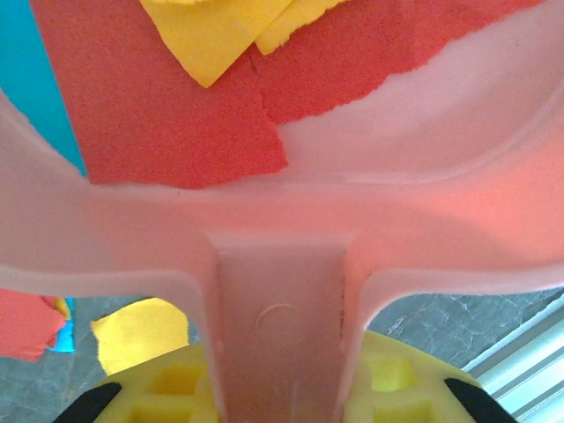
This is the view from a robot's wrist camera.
which one is more distant the spot at 438,317 or the spot at 133,26 -> the spot at 438,317
the depth at the spot at 211,211, in centimetres? -> 7.0 cm
Determine whether the pan located at 414,151 is positioned at a distance of less than 4 cm from the camera. (Y/N) -> N
